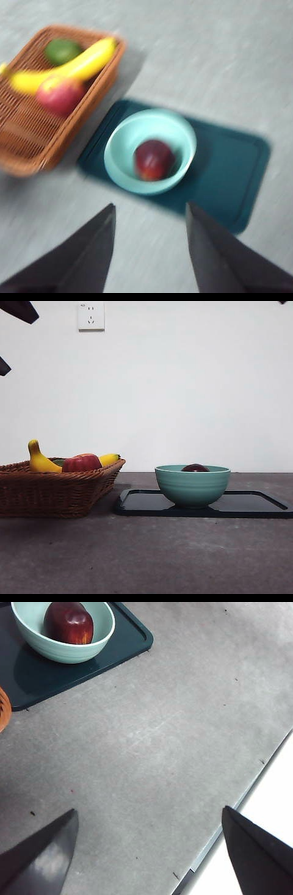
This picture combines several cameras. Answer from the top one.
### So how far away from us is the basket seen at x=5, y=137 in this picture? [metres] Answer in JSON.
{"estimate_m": 0.487}

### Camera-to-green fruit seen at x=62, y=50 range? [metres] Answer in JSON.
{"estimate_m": 0.509}

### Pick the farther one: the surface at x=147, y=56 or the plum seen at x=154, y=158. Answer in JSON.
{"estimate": "surface at x=147, y=56"}

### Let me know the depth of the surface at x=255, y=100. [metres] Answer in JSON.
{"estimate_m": 0.452}

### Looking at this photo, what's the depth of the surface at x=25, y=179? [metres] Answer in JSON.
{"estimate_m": 0.449}

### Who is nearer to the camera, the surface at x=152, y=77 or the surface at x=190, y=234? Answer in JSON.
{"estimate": "surface at x=190, y=234"}

